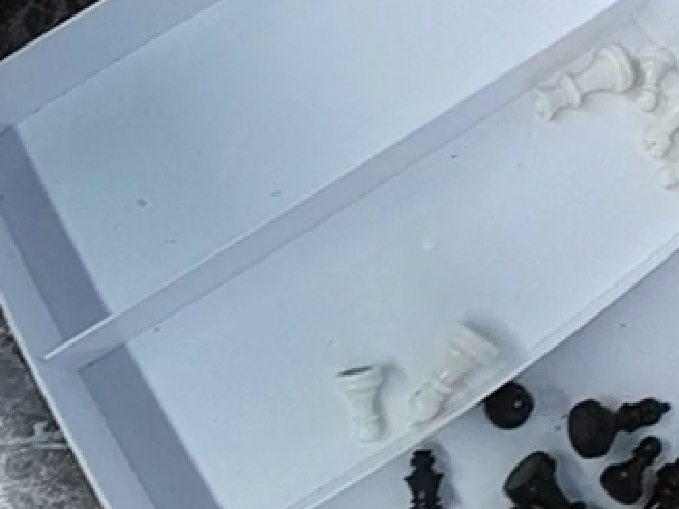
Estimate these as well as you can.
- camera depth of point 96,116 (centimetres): 26
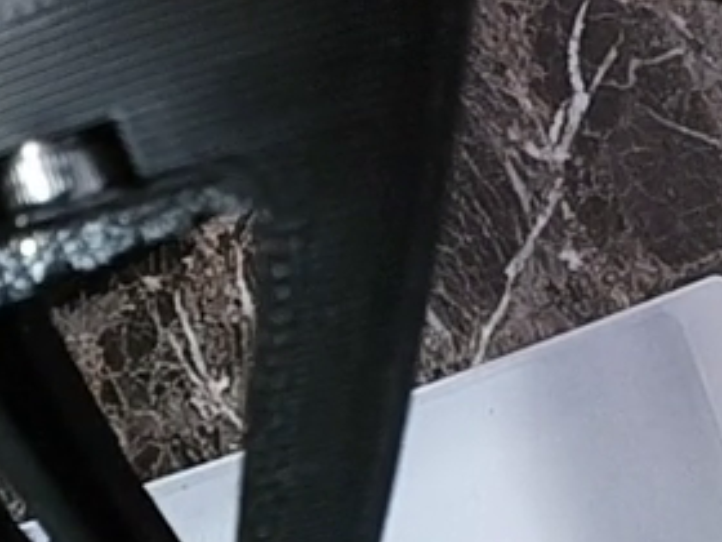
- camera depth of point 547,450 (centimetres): 29
